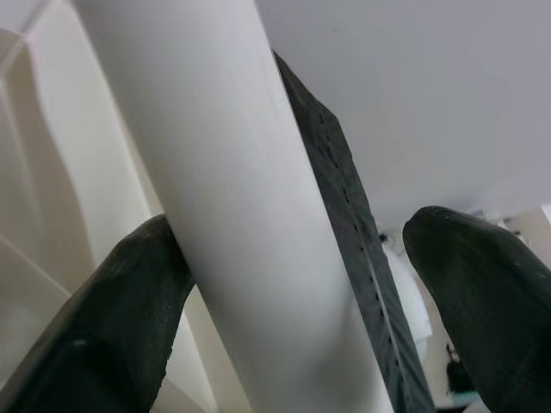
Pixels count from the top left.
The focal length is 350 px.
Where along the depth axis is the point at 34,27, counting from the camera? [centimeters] 22.5
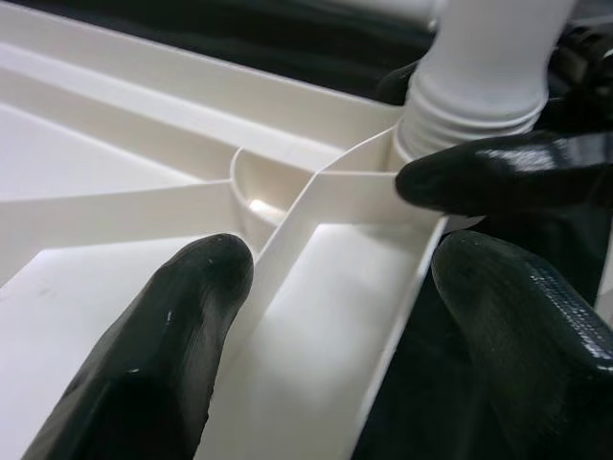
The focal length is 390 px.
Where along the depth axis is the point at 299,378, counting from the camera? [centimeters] 14.5
